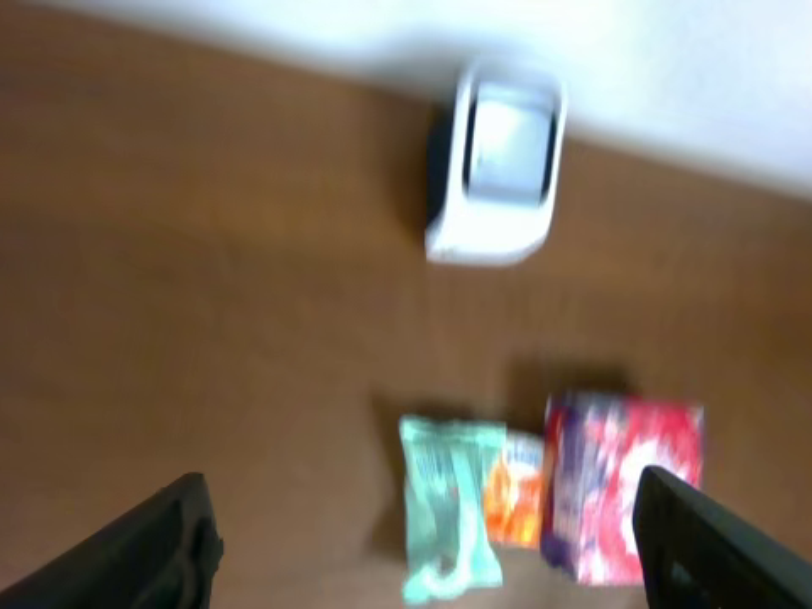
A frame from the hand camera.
How far is the pale green packet near (x=450, y=449) from me, looking through this camera?
a) 197 mm
b) 102 mm
c) 381 mm
Answer: c
What distance separates the orange packet near (x=515, y=481) from the camera?
a) 200 mm
b) 388 mm
c) 103 mm
Answer: b
Sanity check: how long is the orange packet near (x=515, y=481) really?
a) 155 mm
b) 307 mm
c) 78 mm
Answer: c
